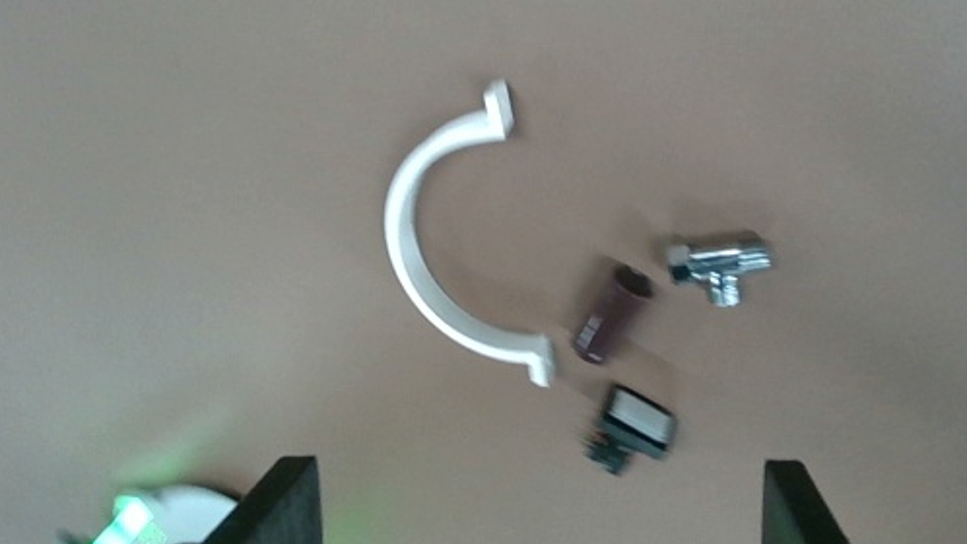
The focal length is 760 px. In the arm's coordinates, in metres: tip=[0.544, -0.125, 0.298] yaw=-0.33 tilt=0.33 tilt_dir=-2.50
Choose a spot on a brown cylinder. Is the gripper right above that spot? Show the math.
Brown cylinder: pixel (624, 296)
Where the gripper would land: (667, 139)
Gap right in the picture ≈ -0.023 m
Gap up in the picture ≈ -0.093 m
Picture right, in the arm's axes = (cos(yaw), sin(yaw)) = (cos(-0.33), sin(-0.33)) = (0.946, -0.324)
Picture up, in the arm's axes = (-sin(yaw), cos(yaw)) = (0.324, 0.946)
Move = gap right · picture right + gap up · picture up = -0.023 · (0.946, -0.324) + (-0.093) · (0.324, 0.946) = (-0.052, -0.081) m
Goal = tip + move = (0.544, -0.125) + (-0.052, -0.081) = (0.492, -0.206) m
Distance to move = √((-0.052)² + (-0.081)²) = 0.096 m
Lined up (within 0.02 m)? 0.096 ≥ 0.02, so no
